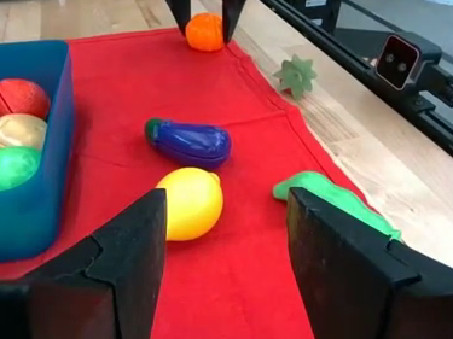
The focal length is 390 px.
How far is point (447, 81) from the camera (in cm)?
33.5
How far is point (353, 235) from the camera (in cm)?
7.5
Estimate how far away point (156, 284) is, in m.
0.090
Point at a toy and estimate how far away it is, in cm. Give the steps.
Location: (204, 33)
Edges: (204, 12), (204, 52)
Apparent span = 52 - 12 = 40 px
Physical span ≈ 4.6 cm
Depth = focal length × physical span / apparent span = 390 × 4.6 / 40 = 44.8 cm
